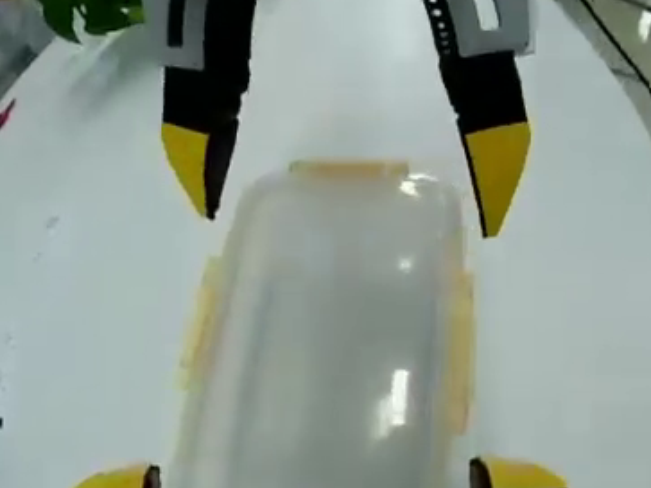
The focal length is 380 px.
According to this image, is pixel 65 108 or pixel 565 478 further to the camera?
pixel 65 108

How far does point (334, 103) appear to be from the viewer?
328mm

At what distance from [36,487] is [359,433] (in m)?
0.259

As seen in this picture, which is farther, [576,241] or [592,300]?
[576,241]

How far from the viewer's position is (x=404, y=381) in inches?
7.79

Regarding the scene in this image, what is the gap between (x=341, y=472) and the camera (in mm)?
177

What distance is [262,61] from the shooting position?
391 millimetres

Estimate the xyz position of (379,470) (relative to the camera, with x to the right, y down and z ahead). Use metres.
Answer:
(0.030, 0.119, 0.174)

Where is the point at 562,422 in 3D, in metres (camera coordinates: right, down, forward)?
(0.136, 0.096, 0.167)

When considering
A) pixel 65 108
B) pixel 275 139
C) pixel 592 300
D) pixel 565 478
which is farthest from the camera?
pixel 65 108

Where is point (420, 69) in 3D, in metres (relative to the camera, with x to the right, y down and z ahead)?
(0.093, -0.174, 0.339)

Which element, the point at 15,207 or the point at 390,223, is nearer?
the point at 390,223

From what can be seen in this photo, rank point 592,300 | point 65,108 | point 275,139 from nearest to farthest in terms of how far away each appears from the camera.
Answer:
1. point 592,300
2. point 275,139
3. point 65,108

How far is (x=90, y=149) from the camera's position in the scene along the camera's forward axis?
376 mm

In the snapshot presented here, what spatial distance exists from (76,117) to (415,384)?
535 millimetres

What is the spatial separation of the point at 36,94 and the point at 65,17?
33.6cm

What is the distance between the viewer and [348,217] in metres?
0.260

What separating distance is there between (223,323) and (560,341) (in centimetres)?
21.2

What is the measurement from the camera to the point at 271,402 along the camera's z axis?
203mm

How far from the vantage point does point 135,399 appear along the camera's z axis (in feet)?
0.708

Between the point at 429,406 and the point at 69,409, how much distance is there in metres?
0.254

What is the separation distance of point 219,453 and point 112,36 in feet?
2.498

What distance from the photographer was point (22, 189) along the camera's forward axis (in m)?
0.381
